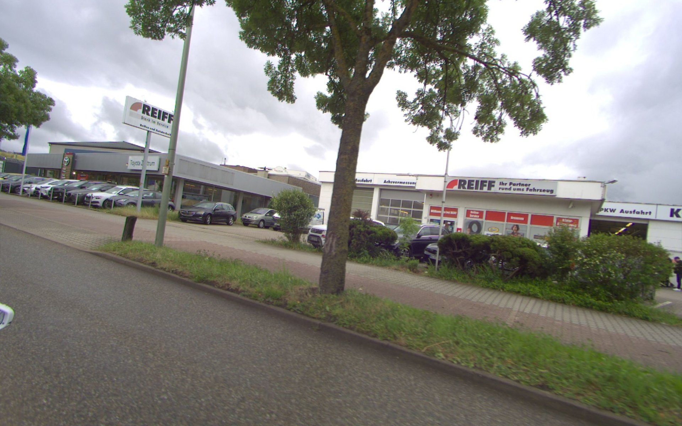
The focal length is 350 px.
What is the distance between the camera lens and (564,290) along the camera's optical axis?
9.57m

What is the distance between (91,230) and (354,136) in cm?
1061

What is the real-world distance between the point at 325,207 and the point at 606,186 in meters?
20.4

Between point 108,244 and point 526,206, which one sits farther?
point 526,206

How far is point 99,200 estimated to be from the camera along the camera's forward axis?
22425 millimetres

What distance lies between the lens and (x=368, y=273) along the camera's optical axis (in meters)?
10.1

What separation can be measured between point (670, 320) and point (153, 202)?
24909mm

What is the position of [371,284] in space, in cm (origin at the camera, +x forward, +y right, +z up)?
(828, 69, -140)

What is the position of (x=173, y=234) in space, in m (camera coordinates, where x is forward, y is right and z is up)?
(13.54, -6.52, -0.45)

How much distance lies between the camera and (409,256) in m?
14.1

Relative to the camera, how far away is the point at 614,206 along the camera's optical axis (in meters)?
22.1

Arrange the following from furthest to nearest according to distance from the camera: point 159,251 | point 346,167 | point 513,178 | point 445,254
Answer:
point 513,178, point 445,254, point 159,251, point 346,167

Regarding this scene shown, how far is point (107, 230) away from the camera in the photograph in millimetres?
12217

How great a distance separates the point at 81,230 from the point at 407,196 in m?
21.5

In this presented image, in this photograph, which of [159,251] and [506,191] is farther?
[506,191]

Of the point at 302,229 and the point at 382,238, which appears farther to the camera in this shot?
the point at 302,229

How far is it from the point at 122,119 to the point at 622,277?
22.5 metres

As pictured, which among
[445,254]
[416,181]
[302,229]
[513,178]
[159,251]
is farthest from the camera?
[416,181]

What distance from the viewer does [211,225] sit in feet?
73.8

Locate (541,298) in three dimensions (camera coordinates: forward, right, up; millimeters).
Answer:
(9255, 5265, -1930)

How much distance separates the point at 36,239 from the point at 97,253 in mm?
2593

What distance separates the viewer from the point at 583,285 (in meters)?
9.64

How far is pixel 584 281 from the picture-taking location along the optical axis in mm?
9947
